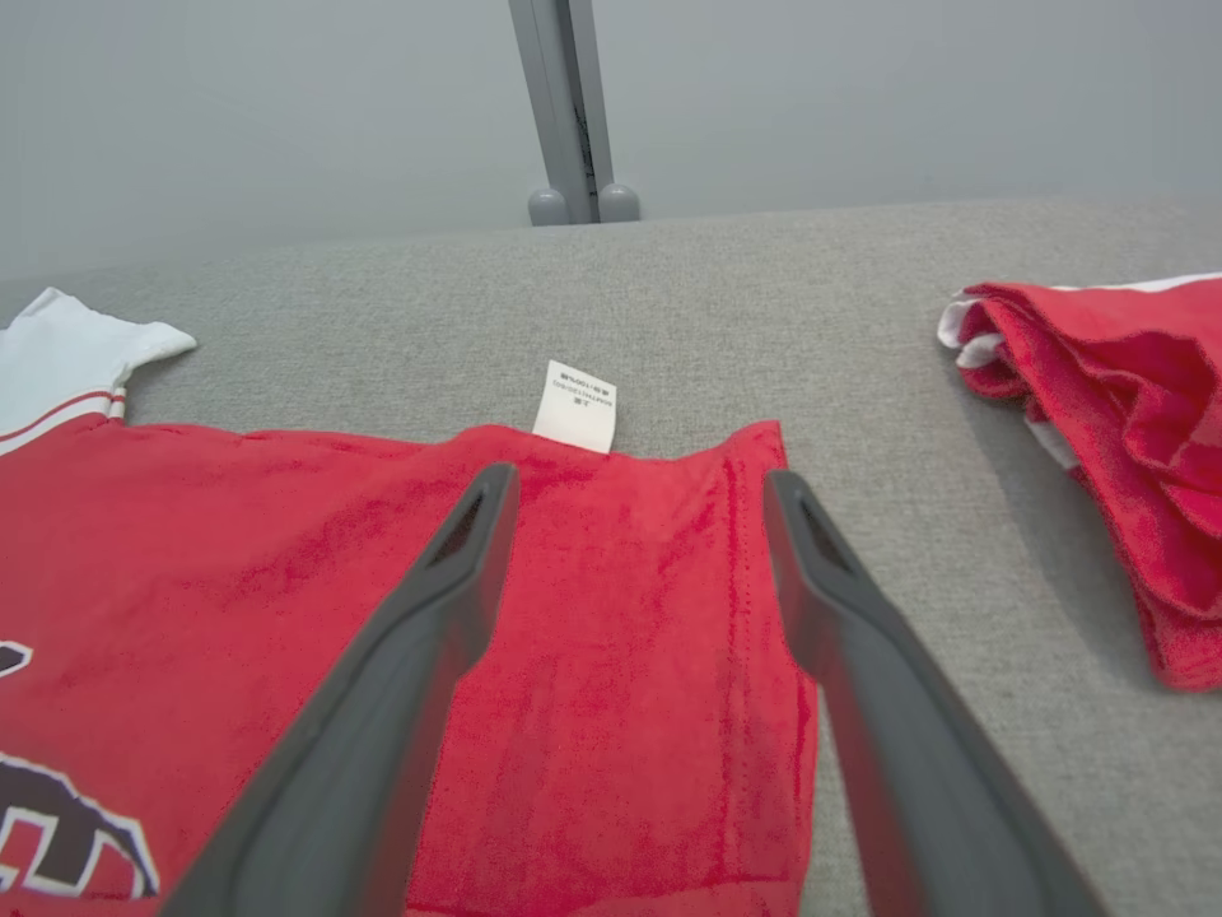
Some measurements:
For this photo, is the small white label or the red cloth closer to the camera?

red cloth

From the small white label, how far is the red cloth? (in m) A rough figure will do. Leave out the unit.

0.08

